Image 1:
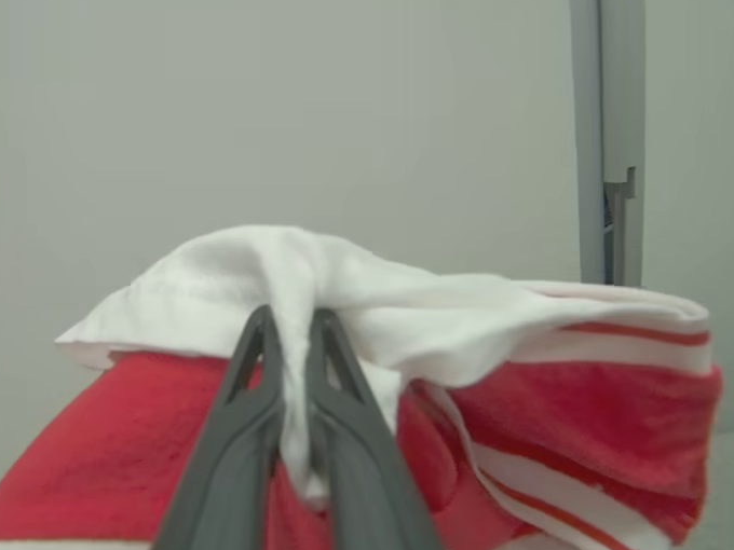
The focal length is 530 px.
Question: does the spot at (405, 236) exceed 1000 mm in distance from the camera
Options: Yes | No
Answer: No

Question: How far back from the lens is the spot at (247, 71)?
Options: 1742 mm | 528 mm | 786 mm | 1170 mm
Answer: 528 mm

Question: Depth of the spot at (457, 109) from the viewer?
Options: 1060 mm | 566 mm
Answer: 566 mm

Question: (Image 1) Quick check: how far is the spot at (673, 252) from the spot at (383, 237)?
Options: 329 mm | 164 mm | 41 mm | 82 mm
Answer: 329 mm

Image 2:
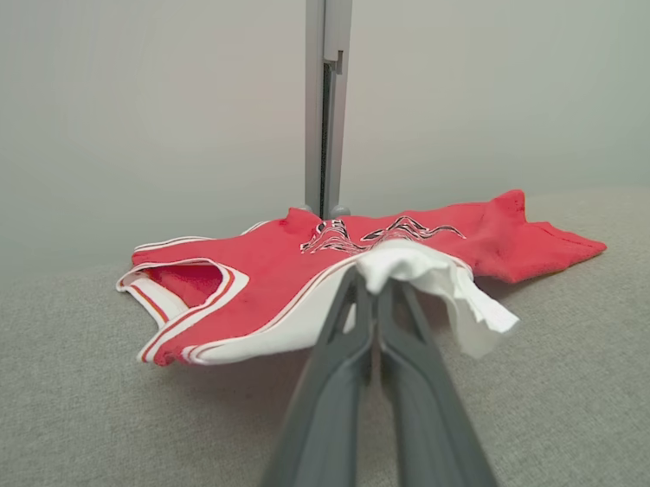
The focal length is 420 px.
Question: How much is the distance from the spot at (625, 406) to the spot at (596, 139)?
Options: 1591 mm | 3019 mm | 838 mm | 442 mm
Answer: 838 mm

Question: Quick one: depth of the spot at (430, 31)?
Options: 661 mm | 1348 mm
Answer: 661 mm

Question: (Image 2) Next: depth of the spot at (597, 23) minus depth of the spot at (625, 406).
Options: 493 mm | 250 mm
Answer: 493 mm

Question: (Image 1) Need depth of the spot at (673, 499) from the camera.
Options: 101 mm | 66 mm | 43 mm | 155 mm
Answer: 155 mm

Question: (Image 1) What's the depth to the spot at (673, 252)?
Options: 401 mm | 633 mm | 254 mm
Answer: 633 mm

